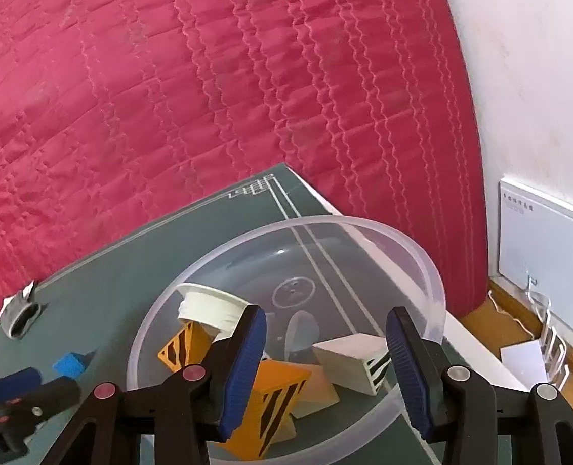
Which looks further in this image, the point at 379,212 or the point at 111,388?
the point at 379,212

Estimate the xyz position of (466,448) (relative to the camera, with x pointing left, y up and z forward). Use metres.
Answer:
(-0.035, -0.045, 0.044)

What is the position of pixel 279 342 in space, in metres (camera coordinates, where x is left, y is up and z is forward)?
(0.006, -0.078, 0.212)

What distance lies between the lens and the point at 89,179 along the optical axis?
528mm

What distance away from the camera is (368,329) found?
19.6 centimetres

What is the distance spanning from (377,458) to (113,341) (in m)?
0.281

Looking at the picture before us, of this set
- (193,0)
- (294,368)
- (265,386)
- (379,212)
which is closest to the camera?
(265,386)

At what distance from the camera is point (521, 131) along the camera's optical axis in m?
0.538

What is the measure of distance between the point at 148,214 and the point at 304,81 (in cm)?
39.9

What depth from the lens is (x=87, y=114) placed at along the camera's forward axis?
47.8 cm

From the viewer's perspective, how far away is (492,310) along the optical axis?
2.870ft

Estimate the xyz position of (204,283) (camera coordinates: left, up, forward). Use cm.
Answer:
(7.5, -4.6, 27.7)

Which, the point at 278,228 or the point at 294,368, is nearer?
the point at 294,368

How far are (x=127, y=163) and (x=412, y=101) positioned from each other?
59.9 centimetres

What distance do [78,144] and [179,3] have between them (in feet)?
1.068

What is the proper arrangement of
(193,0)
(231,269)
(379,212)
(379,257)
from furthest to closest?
(379,212)
(193,0)
(231,269)
(379,257)

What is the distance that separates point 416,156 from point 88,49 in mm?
732

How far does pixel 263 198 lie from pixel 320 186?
195 millimetres

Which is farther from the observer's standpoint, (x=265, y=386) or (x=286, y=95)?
(x=286, y=95)

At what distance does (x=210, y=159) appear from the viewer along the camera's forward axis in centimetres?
57.1

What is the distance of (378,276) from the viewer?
23.8cm

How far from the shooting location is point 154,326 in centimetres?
23.2

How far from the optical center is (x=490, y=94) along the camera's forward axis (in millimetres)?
573
